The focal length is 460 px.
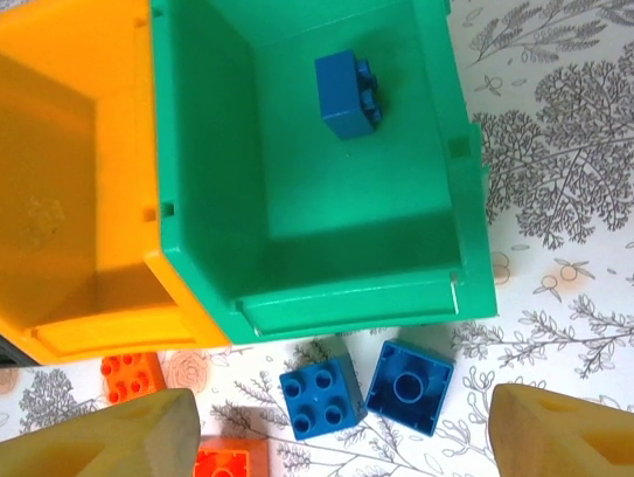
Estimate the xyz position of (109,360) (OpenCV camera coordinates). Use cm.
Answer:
(-11.9, 7.0, 26.7)

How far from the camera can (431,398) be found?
0.197 m

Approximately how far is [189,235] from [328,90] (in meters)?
0.093

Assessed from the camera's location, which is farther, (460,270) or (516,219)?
(516,219)

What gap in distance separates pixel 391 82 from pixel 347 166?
0.050m

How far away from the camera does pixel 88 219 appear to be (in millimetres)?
289

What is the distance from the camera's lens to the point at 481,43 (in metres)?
0.224

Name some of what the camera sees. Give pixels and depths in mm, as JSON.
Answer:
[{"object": "green bin", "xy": [312, 222], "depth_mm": 241}]

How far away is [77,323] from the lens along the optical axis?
0.233 metres

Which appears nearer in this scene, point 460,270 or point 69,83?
point 460,270

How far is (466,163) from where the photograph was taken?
0.472 ft

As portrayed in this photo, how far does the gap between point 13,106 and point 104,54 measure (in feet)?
0.187

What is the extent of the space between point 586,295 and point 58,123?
0.303m

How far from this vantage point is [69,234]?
275 millimetres

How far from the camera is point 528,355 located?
0.653 ft

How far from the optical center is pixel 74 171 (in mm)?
286

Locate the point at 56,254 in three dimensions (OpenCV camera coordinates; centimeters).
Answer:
(-14.8, 0.9, 26.5)

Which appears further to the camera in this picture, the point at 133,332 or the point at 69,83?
the point at 69,83
